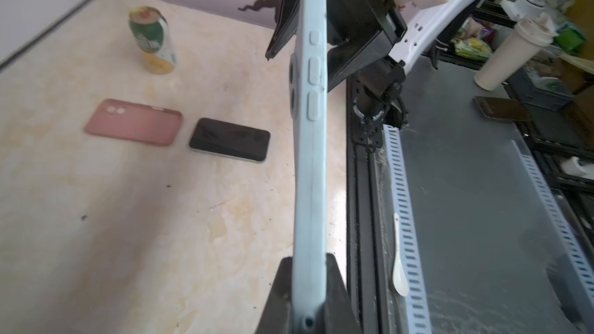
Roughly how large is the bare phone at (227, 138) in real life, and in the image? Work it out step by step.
Real size ~ 14.6 cm
Endpoints: (194, 132), (267, 147)
Size in the image = sqrt((267 - 194)**2 + (147 - 132)**2) = 75 px
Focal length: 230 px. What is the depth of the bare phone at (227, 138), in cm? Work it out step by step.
Depth = focal length * real size / size in the image = 230 * 14.6 / 75 = 44.8 cm
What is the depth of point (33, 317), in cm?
28.4
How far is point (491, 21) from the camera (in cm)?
104.0
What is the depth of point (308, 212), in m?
0.08
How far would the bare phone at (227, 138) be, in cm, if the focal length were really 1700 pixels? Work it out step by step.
Depth = focal length * real size / size in the image = 1700 * 14.6 / 75 = 330.9 cm
